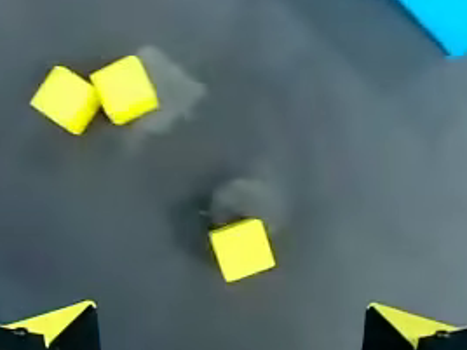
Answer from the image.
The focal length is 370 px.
the yellow cube @ column 241, row 246 - width:
3.0 cm.
